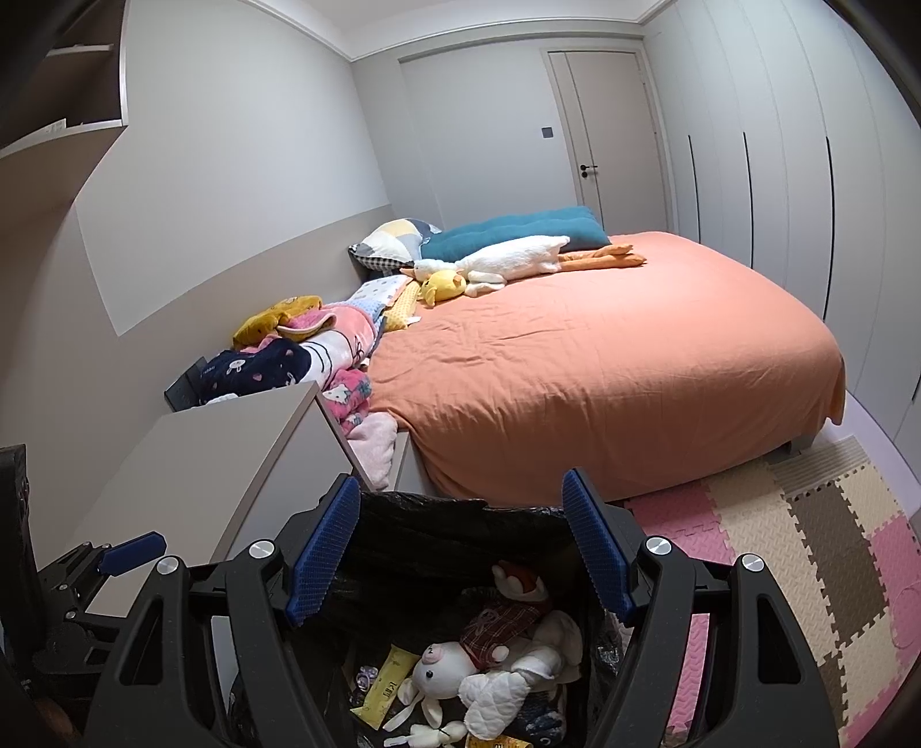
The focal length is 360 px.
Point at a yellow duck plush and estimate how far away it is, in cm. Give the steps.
Location: (441, 285)
Endpoints: (420, 294), (464, 277)
Size in the image = √((464 - 420)² + (294 - 277)²) = 47 px
Physical size ≈ 21.4 cm
Distance from the camera = focal length × physical size / size in the image = 360 × 21.4 / 47 = 163.9 cm
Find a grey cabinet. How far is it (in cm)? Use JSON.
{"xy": [231, 449], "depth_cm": 41.3}
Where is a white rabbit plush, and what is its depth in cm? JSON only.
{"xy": [446, 668], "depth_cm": 31.5}
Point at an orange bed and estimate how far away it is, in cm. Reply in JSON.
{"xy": [605, 357], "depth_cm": 90.8}
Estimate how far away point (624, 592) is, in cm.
7.1
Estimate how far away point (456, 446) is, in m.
0.907
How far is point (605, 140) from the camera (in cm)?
224.5
